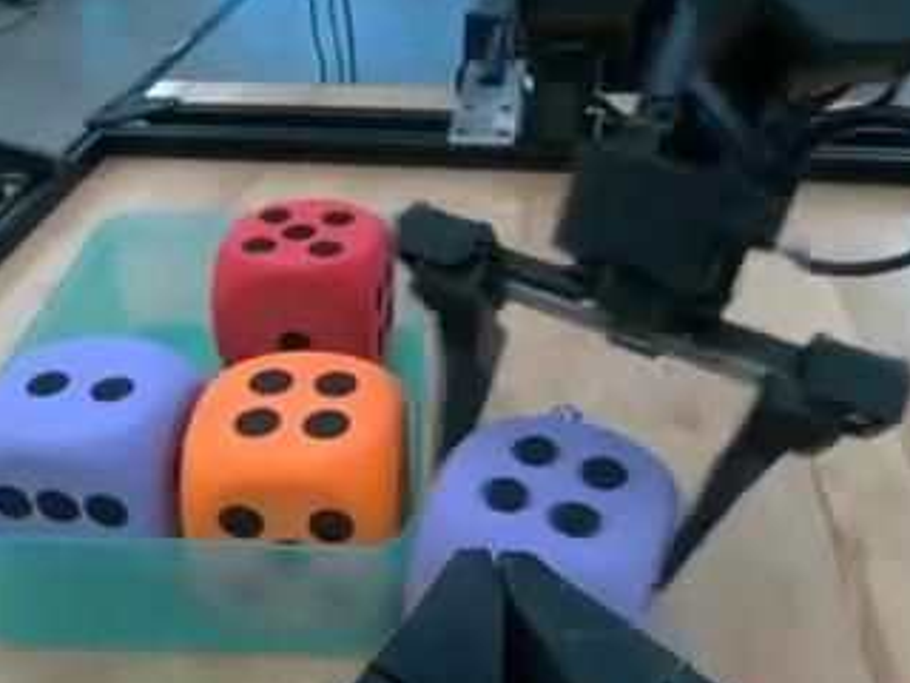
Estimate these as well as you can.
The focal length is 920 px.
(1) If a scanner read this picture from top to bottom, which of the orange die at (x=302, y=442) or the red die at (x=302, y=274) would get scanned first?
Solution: the red die
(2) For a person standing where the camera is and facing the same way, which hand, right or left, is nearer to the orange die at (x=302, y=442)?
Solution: left
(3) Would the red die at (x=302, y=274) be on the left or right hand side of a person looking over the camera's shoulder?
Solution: left
